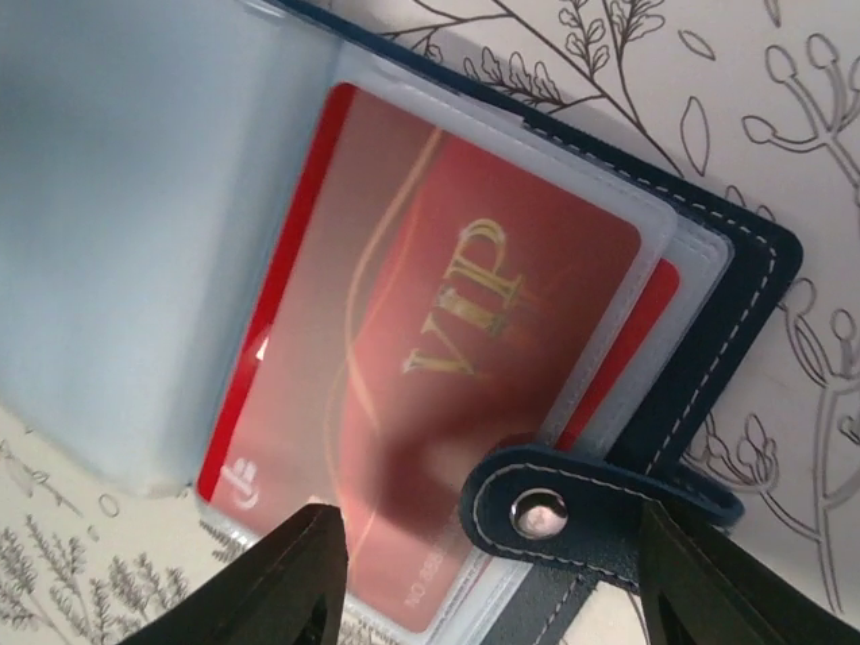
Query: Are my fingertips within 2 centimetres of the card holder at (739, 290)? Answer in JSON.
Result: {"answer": false}
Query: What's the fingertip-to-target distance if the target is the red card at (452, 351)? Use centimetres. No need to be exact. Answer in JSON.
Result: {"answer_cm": 3}
